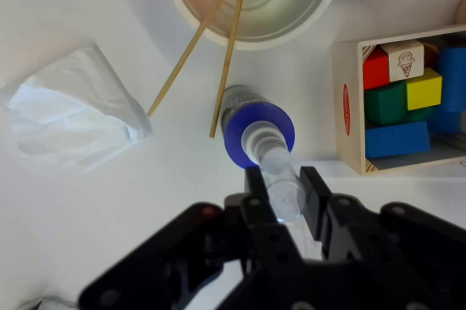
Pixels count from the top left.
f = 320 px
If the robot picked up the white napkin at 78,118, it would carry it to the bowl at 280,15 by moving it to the right in the frame.
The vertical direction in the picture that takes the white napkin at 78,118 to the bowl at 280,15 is up.
